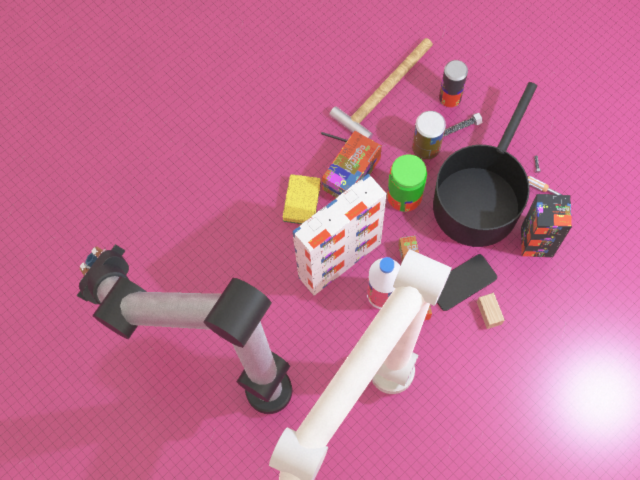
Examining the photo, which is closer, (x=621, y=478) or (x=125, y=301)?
(x=125, y=301)

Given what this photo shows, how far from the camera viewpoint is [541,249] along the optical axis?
208.8 centimetres

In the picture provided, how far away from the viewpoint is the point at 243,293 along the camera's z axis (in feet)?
4.820

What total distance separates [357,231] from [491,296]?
342 mm

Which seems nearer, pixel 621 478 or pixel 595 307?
pixel 621 478

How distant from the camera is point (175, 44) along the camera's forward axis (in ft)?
7.683

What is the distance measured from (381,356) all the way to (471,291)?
1.753 feet

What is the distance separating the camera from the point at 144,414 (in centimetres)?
203.0

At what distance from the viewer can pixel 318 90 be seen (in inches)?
90.15

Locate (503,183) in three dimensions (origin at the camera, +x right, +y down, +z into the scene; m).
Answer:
(0.417, -0.128, 2.193)

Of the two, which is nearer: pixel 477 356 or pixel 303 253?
pixel 303 253

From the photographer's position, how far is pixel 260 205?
2190 mm

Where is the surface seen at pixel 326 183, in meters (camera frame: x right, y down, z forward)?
(0.014, -0.126, 2.151)

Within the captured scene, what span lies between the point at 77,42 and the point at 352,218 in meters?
0.924

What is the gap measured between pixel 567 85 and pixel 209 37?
2.841ft

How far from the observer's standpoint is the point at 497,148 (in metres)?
2.101

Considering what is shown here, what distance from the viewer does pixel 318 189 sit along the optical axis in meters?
2.173
